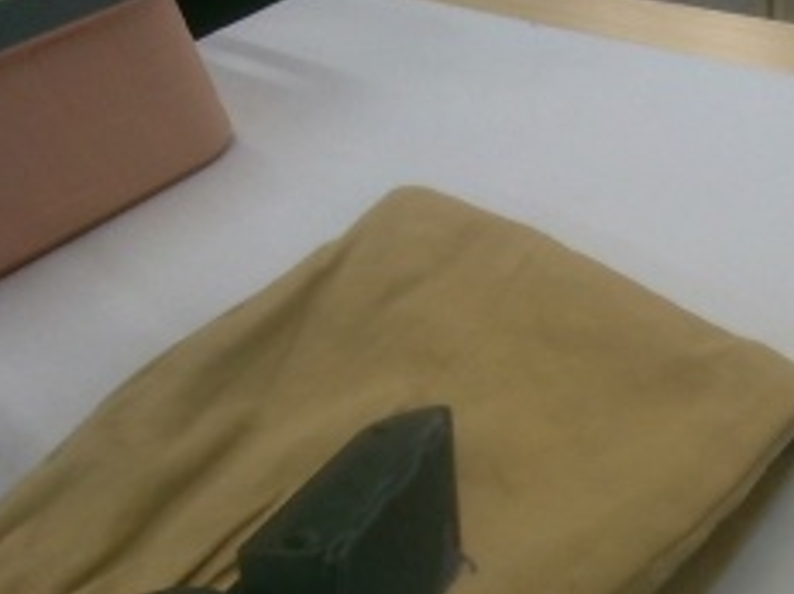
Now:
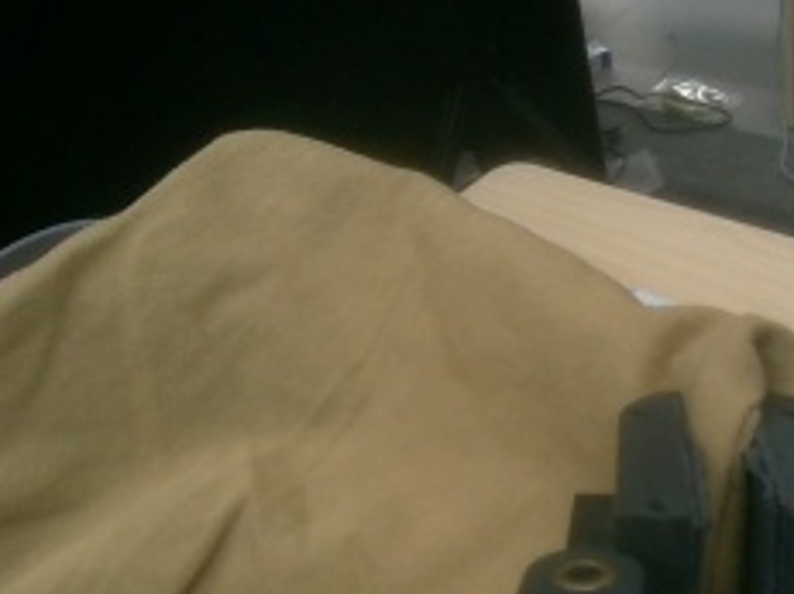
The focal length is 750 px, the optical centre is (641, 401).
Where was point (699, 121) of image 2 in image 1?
hidden
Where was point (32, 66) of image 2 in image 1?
out of view
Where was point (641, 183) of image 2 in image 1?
hidden
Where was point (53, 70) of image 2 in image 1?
out of view
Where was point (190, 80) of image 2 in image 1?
out of view
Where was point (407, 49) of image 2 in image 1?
out of view
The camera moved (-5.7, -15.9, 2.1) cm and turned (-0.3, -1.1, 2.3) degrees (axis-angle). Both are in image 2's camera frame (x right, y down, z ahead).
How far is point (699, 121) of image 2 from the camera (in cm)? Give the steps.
In image 1: hidden, so can't triangulate
Depth ~ 181.3 cm
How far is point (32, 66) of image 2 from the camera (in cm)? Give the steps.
In image 1: out of view, so can't triangulate
Depth ~ 93.7 cm
